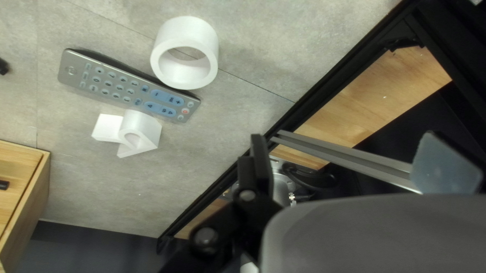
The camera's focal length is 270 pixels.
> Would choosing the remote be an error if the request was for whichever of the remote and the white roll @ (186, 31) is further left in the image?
No
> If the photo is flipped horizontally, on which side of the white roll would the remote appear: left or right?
Right
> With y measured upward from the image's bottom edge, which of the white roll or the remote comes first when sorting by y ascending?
The remote
